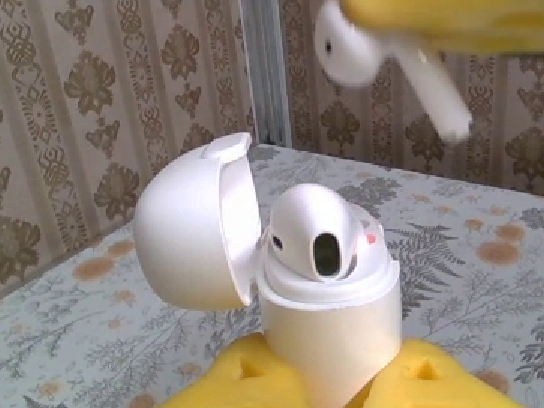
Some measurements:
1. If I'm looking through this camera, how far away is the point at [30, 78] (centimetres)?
61.4 centimetres
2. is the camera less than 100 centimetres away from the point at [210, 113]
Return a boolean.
True
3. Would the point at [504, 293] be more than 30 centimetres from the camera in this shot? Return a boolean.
True
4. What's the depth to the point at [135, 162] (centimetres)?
74.8 centimetres
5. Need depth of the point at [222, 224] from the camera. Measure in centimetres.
10.1 centimetres
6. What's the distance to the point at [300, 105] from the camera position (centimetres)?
89.3 centimetres
